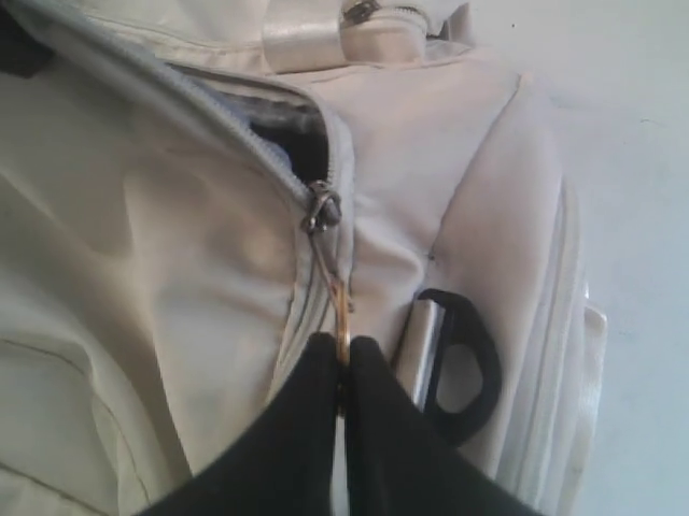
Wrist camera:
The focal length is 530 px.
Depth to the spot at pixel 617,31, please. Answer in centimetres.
About 36.5 cm

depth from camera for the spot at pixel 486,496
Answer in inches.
About 2.5 in

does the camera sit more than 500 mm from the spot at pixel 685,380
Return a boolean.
False

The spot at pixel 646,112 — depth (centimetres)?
About 34.8 cm

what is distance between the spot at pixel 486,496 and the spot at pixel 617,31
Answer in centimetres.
About 38.5 cm

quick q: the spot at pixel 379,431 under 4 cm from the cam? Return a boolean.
False

